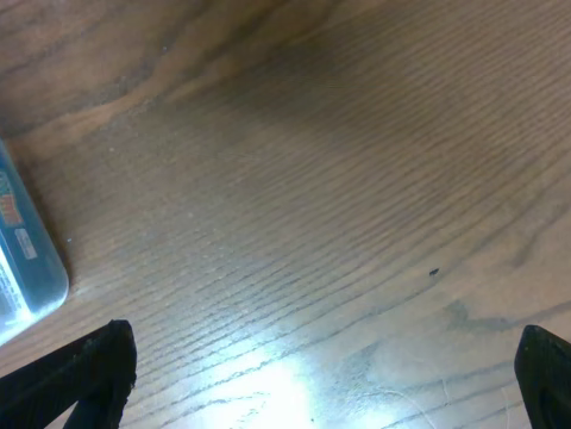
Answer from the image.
Only counting the approach direction, the container at 7,274 is forward of the fingertip plane by 8.2 cm.
To reach the container at 7,274, the hand has to go left.
